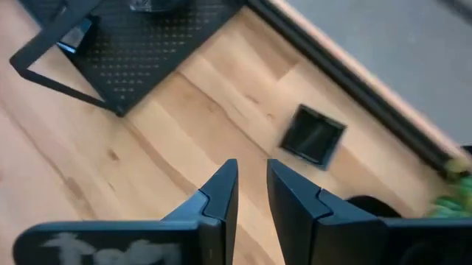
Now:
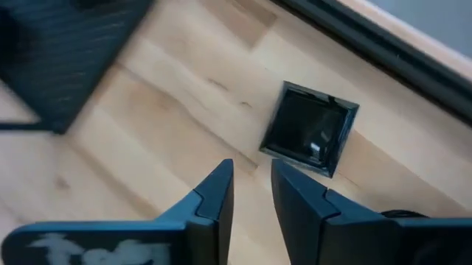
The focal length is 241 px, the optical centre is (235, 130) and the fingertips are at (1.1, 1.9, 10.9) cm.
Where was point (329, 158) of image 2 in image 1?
[324, 159]
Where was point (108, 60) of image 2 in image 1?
[170, 67]
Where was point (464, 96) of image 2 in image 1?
[408, 129]
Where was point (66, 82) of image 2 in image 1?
[132, 77]
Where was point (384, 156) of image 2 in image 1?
[359, 163]
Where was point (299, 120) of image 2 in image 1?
[307, 131]
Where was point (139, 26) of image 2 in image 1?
[199, 48]
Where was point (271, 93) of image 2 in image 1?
[289, 111]
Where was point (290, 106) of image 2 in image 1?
[301, 121]
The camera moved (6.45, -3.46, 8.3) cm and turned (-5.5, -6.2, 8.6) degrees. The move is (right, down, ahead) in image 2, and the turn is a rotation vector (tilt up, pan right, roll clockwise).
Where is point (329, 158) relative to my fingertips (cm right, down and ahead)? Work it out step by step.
Match in image 1: (324, 159)
Lens distortion: small
With the camera's turn undone = (324, 159) rotated by (5.5, 6.2, -8.6) degrees = (356, 120)
Shift in y = 120 - 158 = -38 px
Pixels from centre = 120 - 130 = -10 px
Depth = (focal length * move down - pixels from centre * move ahead) / shift = (241 * (-3.46) - (-10) * 8.3) / (-38) = (-833.86 - (-83)) / (-38) = -750.86 / (-38) = 19.8 cm
Right of the camera = (x - centre x) * depth / focal length = (329 - 235) * 19.8 / 241 = 7.7 cm
Down from the camera = (y - centre y) * depth / focal length = (158 - 130) * 19.8 / 241 = 2.3 cm
Offset = (right, down, depth) - fingertips = (7.7, 2.3, 19.8) - (1.1, 1.9, 10.9) = (6.6, 0.4, 8.9) cm
Between the fingers? no
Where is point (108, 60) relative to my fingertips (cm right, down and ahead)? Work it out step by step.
Match in image 1: (170, 67)
Lens distortion: small
With the camera's turn undone = (170, 67) rotated by (5.5, 6.2, -8.6) degrees = (185, 52)
Shift in x = 185 - 108 = 77 px
Pixels from centre = 185 - 235 = -50 px
Depth = (focal length * move right - pixels from centre * move ahead) / shift = (241 * 6.45 - (-50) * 8.3) / 77 = (1554.45 - (-415)) / 77 = 1969.45 / 77 = 25.6 cm
Right of the camera ≈ -13.7 cm
Down from the camera ≈ -7.5 cm
Offset = (right, down, depth) - fingertips = (-13.7, -7.5, 25.6) - (1.1, 1.9, 10.9) = (-14.8, -9.4, 14.7) cm
Between the fingers? no
